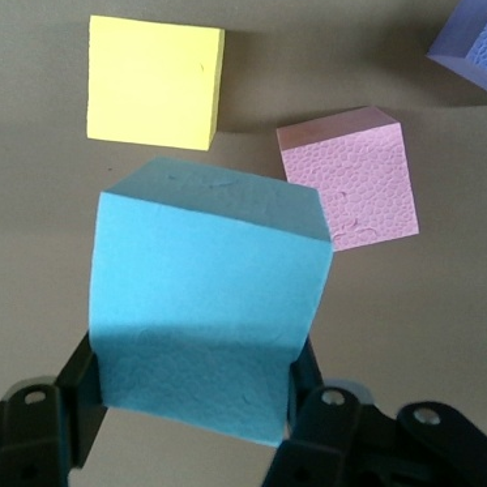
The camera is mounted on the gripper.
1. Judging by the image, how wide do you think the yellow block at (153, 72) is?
63 mm
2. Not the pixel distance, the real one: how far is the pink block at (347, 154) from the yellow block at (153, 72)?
103 mm
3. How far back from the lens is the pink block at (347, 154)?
248 mm
